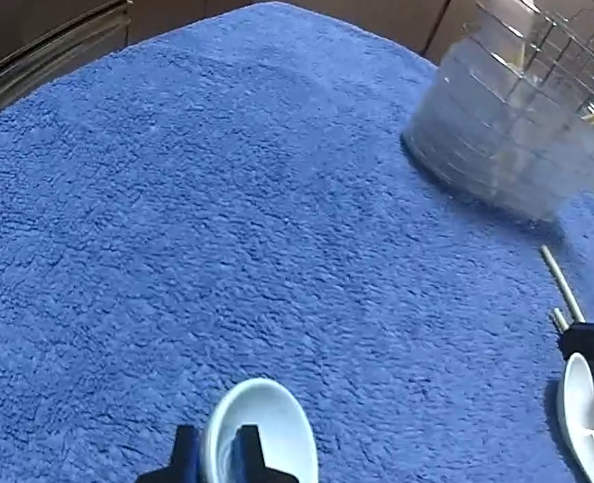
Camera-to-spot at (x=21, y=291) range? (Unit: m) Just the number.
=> 0.134
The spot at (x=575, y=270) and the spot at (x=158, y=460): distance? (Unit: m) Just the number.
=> 0.317
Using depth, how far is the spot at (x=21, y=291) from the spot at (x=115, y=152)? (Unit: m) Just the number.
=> 0.090
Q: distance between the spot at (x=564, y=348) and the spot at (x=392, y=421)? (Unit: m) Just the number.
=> 0.141
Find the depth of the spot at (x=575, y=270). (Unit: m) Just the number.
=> 0.280
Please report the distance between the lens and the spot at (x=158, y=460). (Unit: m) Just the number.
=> 0.114
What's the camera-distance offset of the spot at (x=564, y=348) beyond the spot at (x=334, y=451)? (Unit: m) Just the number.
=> 0.077
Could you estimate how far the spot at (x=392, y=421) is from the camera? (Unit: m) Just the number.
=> 0.150
